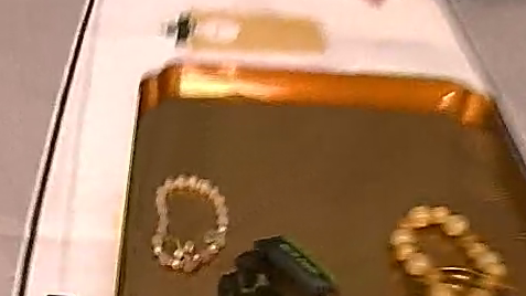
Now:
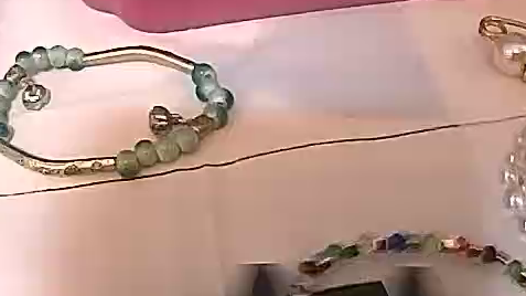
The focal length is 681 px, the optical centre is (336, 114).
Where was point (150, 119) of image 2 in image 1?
out of view
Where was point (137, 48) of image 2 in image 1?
out of view
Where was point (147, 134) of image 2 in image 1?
out of view
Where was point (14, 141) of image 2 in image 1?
out of view
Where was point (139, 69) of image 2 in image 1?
out of view
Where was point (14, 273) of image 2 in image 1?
out of view
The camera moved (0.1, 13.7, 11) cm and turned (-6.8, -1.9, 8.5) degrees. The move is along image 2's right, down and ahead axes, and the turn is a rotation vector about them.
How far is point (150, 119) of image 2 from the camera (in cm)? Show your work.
Same point in image 1: out of view, so can't triangulate
Depth ≈ 16.3 cm
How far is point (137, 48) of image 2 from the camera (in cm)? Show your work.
Same point in image 1: out of view, so can't triangulate
Depth ≈ 18.0 cm
